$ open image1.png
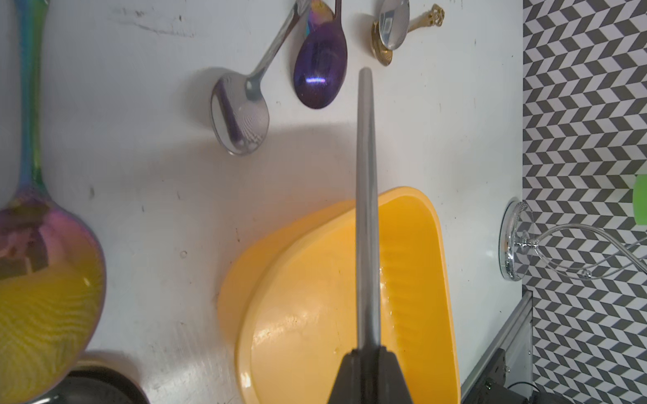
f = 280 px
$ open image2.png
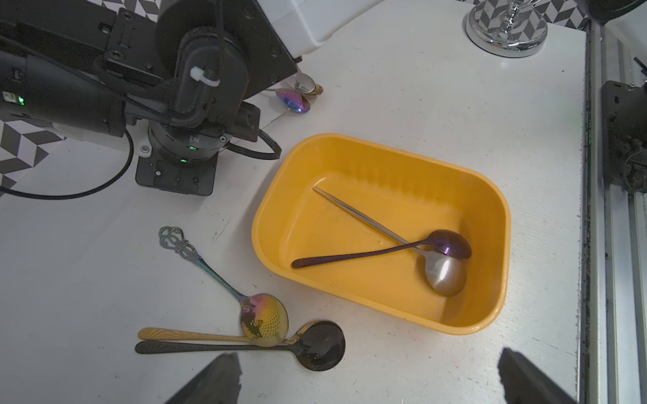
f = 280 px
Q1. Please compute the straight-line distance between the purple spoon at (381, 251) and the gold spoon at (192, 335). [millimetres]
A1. 215mm

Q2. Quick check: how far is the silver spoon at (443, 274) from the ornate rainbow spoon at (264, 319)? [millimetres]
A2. 188mm

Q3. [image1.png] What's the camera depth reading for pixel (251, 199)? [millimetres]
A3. 191mm

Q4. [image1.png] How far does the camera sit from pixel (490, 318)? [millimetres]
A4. 481mm

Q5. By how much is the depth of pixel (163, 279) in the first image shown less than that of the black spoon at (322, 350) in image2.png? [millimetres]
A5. 104mm

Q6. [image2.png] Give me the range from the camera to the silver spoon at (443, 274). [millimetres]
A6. 282mm

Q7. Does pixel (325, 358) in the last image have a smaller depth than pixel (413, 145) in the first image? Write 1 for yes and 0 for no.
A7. 1

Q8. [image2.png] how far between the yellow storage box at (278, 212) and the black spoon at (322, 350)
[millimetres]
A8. 140mm

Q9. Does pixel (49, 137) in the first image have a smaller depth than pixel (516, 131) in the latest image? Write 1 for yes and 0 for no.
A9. 1

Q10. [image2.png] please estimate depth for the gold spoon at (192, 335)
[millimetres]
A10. 301mm

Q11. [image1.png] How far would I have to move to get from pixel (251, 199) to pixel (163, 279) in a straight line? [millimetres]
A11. 64mm

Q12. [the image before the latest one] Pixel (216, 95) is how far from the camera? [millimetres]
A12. 176mm

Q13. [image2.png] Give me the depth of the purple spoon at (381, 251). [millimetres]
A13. 314mm

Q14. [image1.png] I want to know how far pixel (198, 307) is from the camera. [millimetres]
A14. 173mm

